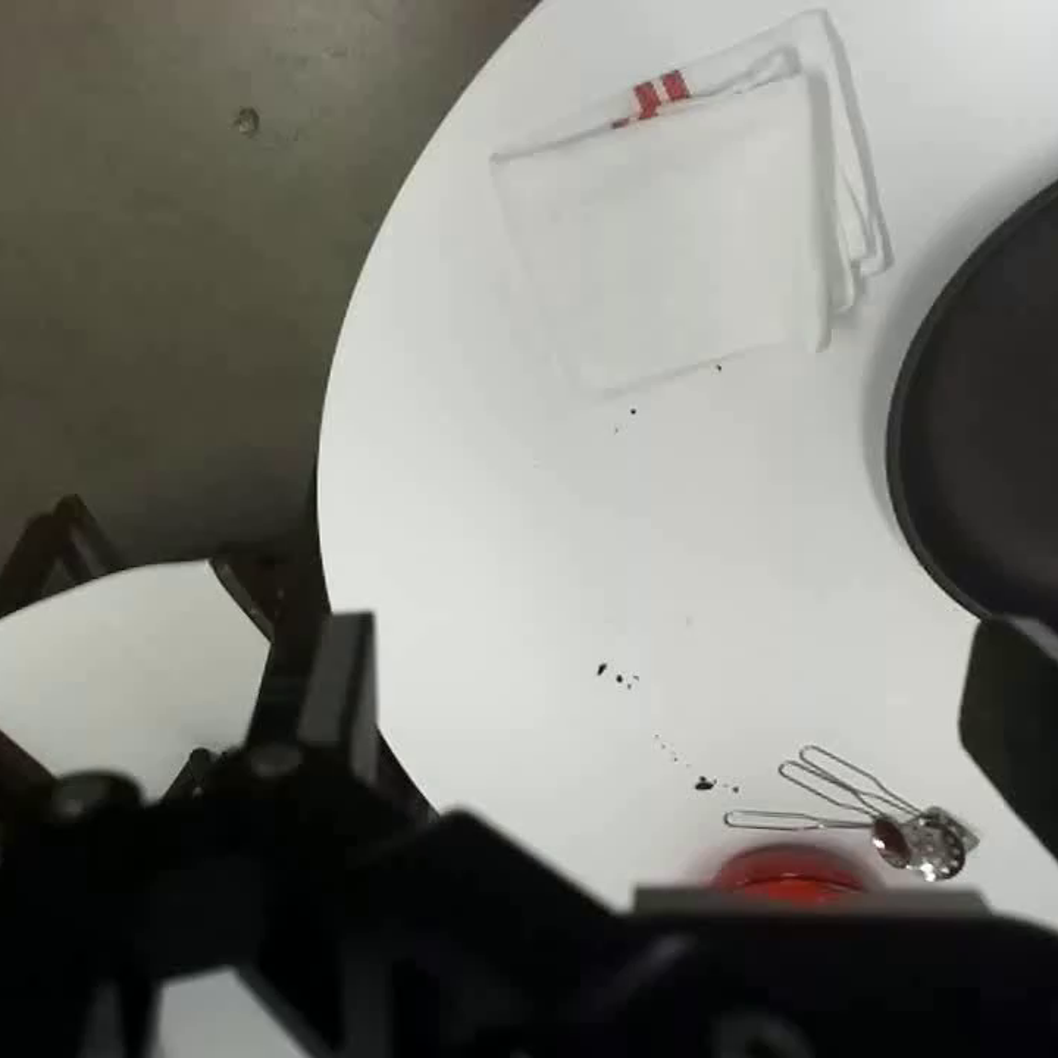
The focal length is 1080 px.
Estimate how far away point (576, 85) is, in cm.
54.4
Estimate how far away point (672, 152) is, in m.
0.556
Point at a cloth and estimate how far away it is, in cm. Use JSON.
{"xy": [688, 196], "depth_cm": 56.8}
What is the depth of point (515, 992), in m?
0.080
